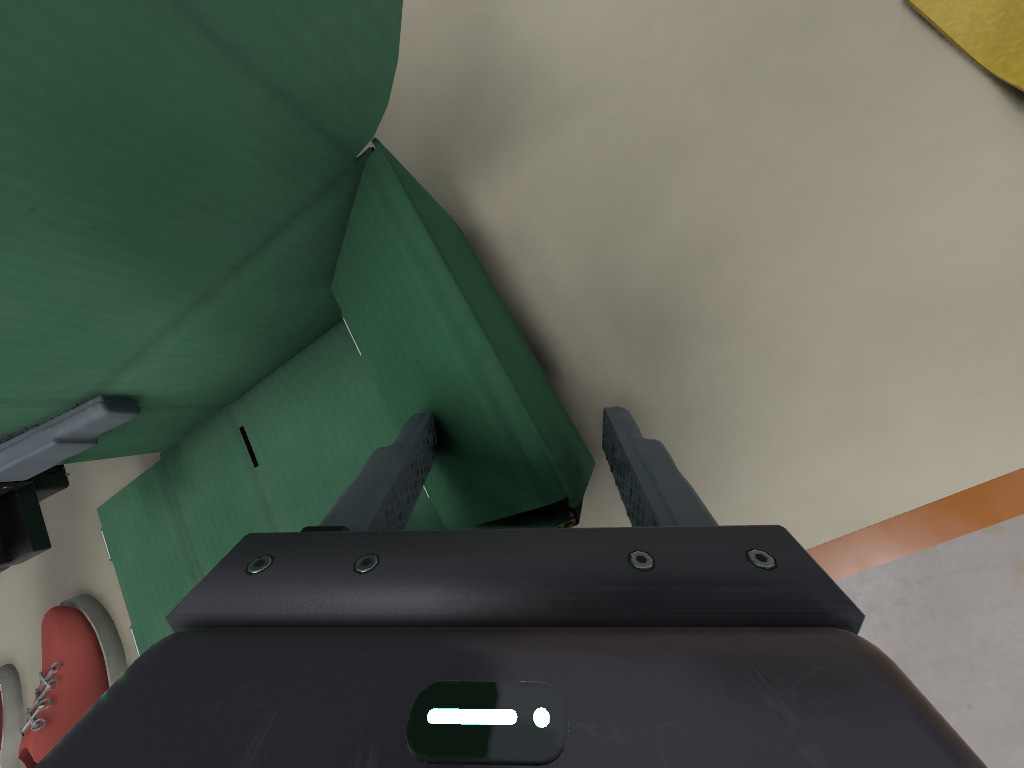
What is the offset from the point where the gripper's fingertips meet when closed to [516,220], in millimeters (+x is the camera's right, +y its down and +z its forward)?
(0, -121, 61)

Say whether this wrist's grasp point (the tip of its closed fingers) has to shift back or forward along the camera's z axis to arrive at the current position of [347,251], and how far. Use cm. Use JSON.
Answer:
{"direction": "forward", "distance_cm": 2.1}

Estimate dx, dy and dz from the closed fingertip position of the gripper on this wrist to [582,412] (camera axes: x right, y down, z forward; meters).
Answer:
(0.037, -0.004, 0.044)

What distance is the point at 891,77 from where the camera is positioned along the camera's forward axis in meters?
0.172

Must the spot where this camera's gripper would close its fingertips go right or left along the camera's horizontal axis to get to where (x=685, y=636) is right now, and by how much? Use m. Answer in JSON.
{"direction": "right", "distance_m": 0.022}

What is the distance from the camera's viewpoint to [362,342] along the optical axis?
0.197 m

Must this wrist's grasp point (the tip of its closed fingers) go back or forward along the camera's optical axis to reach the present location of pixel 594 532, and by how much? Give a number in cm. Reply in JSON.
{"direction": "back", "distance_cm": 9.1}

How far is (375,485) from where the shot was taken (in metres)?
0.111

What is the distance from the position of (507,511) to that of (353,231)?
0.148 m

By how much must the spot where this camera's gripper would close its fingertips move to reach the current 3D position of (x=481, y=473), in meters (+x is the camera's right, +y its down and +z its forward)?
(-0.015, 0.016, -0.013)

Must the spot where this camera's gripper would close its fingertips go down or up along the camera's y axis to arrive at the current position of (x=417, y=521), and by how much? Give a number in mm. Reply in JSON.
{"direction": "down", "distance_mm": 67}

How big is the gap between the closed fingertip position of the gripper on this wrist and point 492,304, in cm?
6.3

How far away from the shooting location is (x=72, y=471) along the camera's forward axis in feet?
1.112

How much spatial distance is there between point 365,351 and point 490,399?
9.8 cm

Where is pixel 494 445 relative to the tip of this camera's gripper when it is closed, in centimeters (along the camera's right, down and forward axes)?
(-1.0, 0.3, -2.4)

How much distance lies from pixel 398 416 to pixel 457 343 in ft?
0.230

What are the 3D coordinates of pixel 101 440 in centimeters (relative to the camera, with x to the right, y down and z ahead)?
(-27.0, 3.7, 23.8)

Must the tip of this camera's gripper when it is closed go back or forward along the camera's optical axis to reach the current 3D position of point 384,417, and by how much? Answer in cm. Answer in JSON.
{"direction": "forward", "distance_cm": 7.7}

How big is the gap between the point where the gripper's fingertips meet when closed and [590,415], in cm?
6.0

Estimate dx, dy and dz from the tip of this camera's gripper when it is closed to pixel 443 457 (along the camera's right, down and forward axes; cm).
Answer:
(-3.4, 1.3, 0.5)
